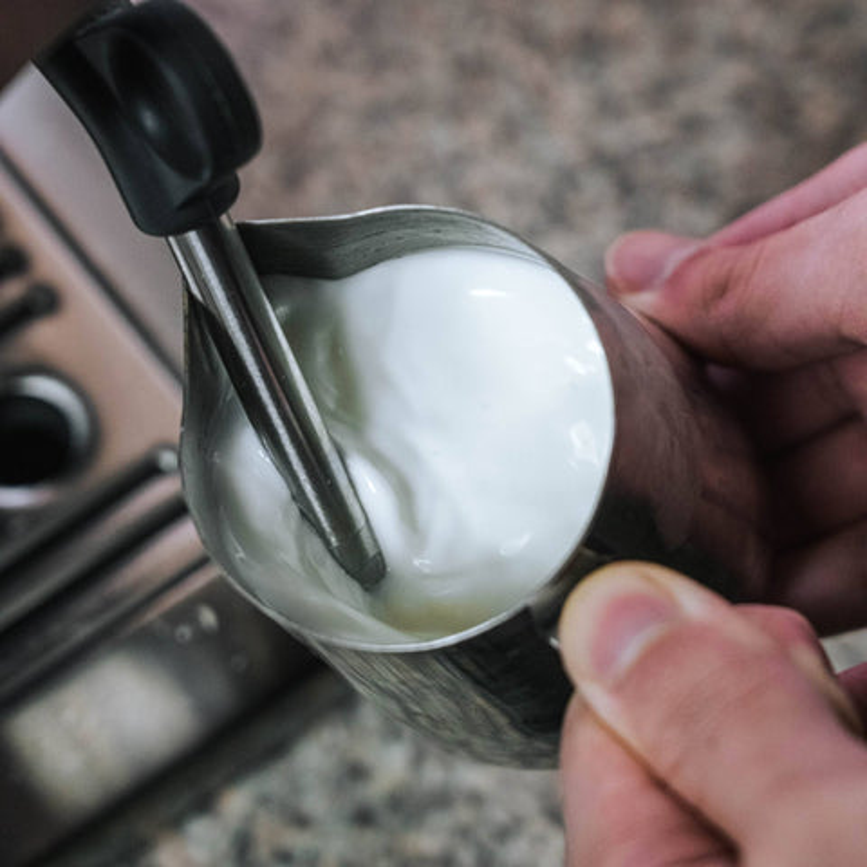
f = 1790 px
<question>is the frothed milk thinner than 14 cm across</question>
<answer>yes</answer>
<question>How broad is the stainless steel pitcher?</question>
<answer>8 cm</answer>
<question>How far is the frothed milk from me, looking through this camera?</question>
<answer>31 cm</answer>
